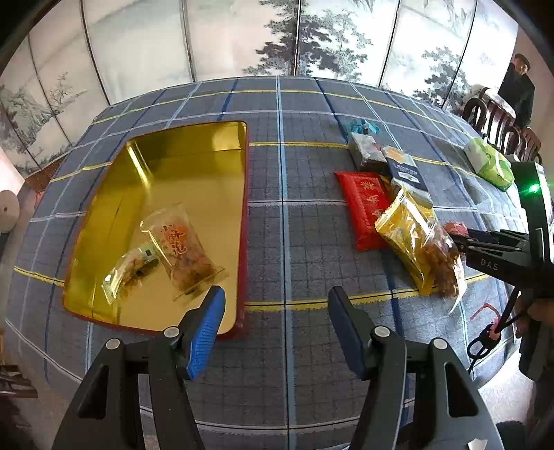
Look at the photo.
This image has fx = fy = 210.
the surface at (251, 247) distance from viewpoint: 20.1 cm.
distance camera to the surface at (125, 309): 16.2 cm.
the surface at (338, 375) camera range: 14.0 cm.
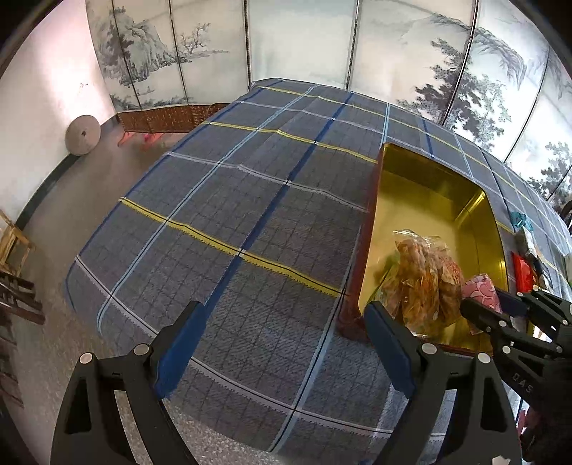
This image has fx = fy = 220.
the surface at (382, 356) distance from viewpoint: 8.0 cm.
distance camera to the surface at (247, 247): 21.3 cm.
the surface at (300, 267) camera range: 20.2 cm.
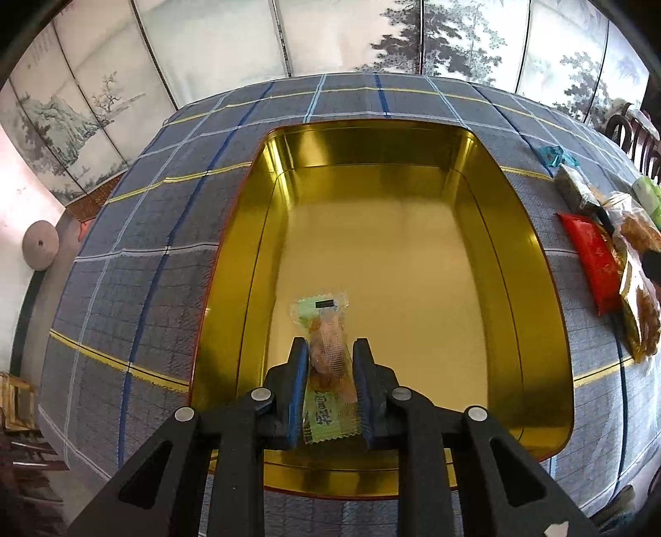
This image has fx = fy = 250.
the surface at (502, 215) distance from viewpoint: 14.2 cm.
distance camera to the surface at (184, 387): 13.7 cm.
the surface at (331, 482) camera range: 10.5 cm.
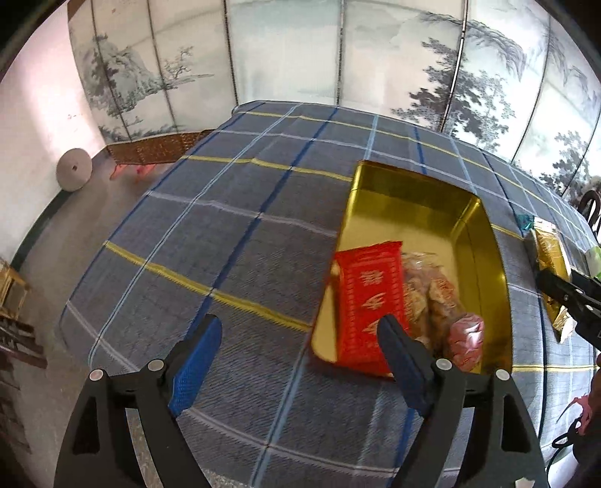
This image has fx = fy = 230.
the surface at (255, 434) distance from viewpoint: 13.8 cm.
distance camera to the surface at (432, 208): 27.8 cm.
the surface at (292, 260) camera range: 23.3 cm.
